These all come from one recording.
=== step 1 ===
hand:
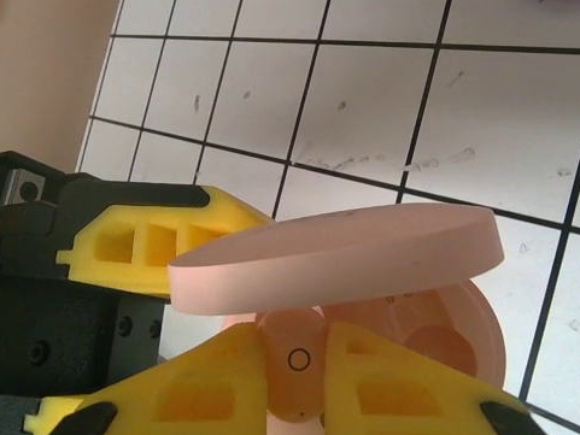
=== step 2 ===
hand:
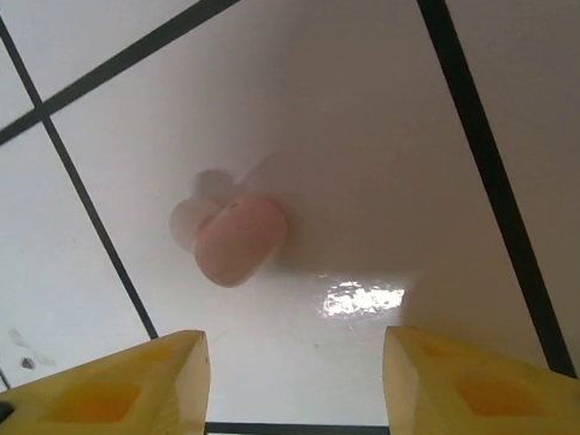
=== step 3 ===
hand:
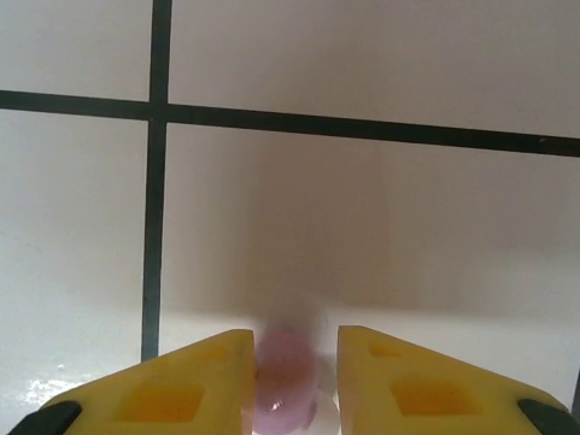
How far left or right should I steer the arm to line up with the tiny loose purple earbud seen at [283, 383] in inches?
left: 0.1 inches
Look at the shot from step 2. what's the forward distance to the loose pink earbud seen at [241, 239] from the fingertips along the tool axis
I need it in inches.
0.4 inches
